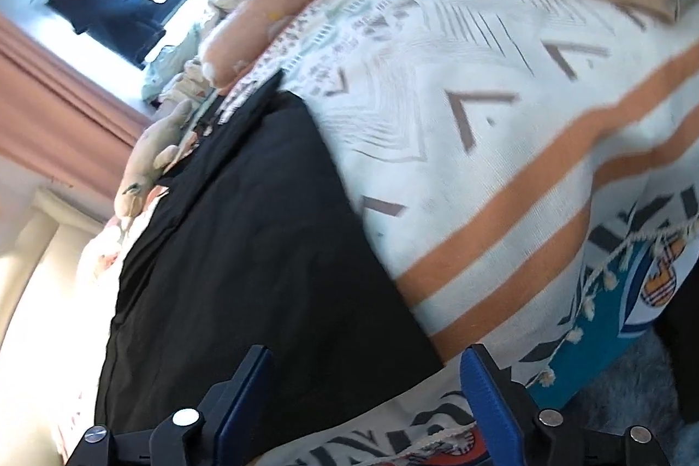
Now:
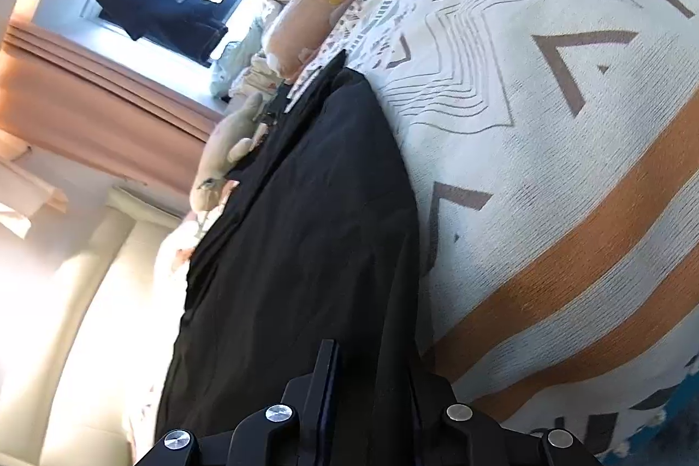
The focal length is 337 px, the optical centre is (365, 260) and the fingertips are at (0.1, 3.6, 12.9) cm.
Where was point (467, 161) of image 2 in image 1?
[389, 182]
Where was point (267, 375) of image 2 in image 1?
[225, 363]
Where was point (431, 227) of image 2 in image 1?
[360, 228]
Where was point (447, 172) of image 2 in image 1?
[373, 189]
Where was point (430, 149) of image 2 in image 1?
[360, 171]
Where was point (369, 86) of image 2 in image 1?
[307, 110]
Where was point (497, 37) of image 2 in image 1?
[420, 89]
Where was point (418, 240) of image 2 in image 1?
[351, 238]
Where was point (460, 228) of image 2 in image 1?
[382, 228]
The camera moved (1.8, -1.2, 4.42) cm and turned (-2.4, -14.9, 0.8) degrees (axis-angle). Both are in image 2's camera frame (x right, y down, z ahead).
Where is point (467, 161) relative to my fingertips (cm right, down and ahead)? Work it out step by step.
Same point in image 1: (389, 182)
Lens distortion: too large to triangulate
Depth by eye ≈ 11.7 cm
Right of the camera ≈ 3.8 cm
Down from the camera ≈ -3.7 cm
Offset = (right, down, depth) - fingertips = (3.8, -3.7, 11.7) - (0.1, 3.6, 12.9) = (3.7, -7.3, -1.2) cm
Would closing now pinch that exact spot? no
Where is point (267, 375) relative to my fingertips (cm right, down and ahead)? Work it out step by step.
Same point in image 1: (225, 363)
Lens distortion: too large to triangulate
Depth by eye ≈ 15.4 cm
Right of the camera ≈ -4.8 cm
Down from the camera ≈ 5.6 cm
Offset = (right, down, depth) - fingertips = (-4.8, 5.6, 15.4) - (0.1, 3.6, 12.9) = (-4.9, 2.0, 2.5) cm
Would closing now pinch that exact spot? no
